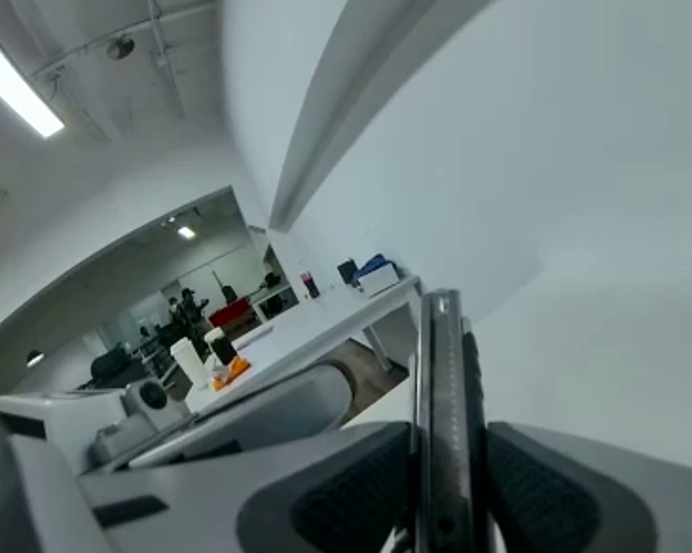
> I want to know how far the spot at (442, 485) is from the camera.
0.3 feet
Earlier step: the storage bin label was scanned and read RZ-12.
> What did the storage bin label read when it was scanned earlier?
The storage bin label read RZ-12.
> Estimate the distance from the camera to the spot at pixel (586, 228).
1.3 feet
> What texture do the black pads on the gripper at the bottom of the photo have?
Ridged, with parallel grooves
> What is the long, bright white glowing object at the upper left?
A ceiling light
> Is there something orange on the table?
Yes, there is something orange on the table.
